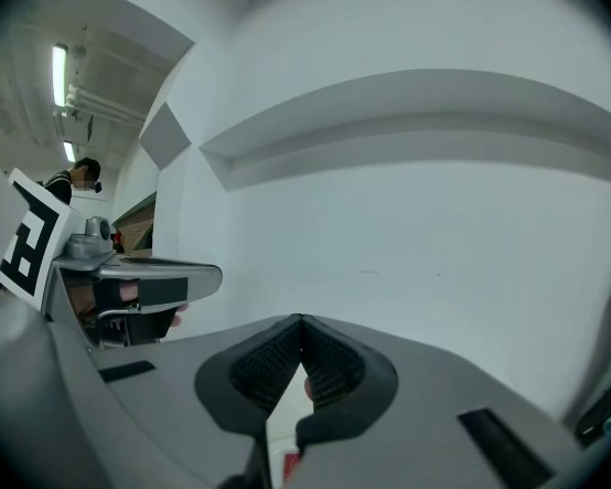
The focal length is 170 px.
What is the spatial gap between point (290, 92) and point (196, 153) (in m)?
0.428

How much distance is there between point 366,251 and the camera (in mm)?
410

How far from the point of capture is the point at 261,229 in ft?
1.854

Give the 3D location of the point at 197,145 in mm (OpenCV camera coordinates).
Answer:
(-419, -376, 514)

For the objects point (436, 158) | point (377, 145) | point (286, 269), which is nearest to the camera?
point (436, 158)

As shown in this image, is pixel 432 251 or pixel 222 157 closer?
pixel 432 251

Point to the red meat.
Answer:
(289, 465)

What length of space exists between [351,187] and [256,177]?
0.358m

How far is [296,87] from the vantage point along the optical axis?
318 mm

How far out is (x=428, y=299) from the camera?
0.341m

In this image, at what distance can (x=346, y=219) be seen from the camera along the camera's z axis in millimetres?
432

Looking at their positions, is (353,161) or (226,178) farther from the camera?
(226,178)

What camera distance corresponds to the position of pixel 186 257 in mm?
527

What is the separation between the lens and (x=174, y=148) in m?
0.532

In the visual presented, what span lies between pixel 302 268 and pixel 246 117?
1.584ft

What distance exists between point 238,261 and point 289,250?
0.239m

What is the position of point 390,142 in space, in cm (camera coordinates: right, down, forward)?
(22.8, -26.7, 36.6)

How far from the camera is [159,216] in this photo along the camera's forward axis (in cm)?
62.7
